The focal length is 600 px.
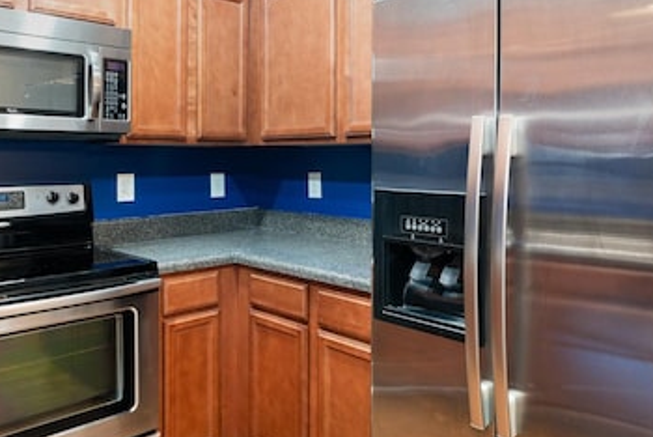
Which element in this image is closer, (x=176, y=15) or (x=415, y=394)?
(x=415, y=394)

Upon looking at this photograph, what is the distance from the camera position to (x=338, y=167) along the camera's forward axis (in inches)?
118

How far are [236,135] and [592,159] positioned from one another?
1.96m

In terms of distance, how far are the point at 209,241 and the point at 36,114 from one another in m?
1.05

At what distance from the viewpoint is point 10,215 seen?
2.42m

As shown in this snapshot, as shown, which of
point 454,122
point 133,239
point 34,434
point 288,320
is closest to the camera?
point 454,122

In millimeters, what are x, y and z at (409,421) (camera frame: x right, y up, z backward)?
(234, -578, -1764)

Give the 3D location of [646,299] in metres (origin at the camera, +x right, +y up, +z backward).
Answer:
(0.66, -0.16, -1.28)

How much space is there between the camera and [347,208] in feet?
9.72

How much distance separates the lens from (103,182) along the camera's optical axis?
110 inches

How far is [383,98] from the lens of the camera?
173 cm

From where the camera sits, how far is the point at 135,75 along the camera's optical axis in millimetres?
2553

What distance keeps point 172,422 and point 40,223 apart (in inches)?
40.0

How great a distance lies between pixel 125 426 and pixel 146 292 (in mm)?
495

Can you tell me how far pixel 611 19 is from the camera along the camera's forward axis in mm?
1298

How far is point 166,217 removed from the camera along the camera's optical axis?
3.03 m

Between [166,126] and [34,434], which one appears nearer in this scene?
[34,434]

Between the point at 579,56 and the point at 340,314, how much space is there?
120 centimetres

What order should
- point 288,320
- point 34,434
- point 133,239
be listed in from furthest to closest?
point 133,239 → point 288,320 → point 34,434

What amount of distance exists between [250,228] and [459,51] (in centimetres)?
203

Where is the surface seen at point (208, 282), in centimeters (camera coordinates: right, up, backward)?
(-50, -27, -249)

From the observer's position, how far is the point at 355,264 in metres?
2.35

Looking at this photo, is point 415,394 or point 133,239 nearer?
point 415,394
